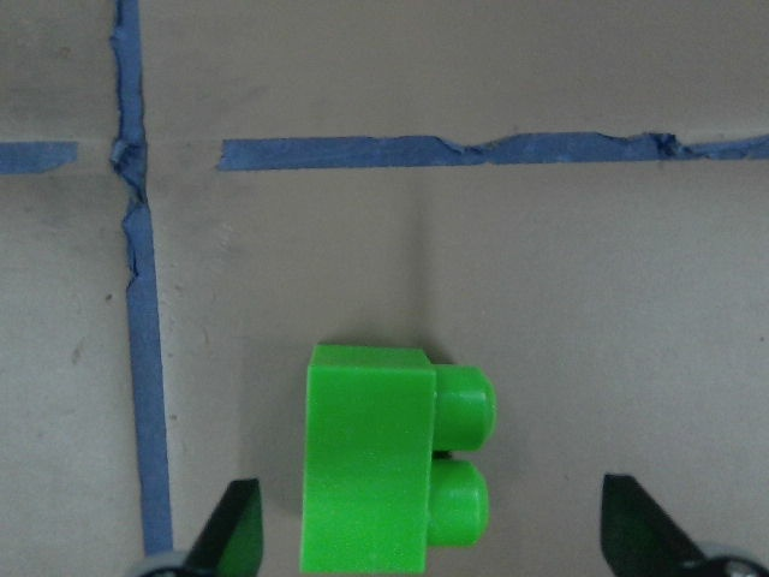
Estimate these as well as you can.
Which side of the fingers is the brick seen at (371, 475) on, and how far over? Report lengths in centimetres.
Left 1.6 centimetres.
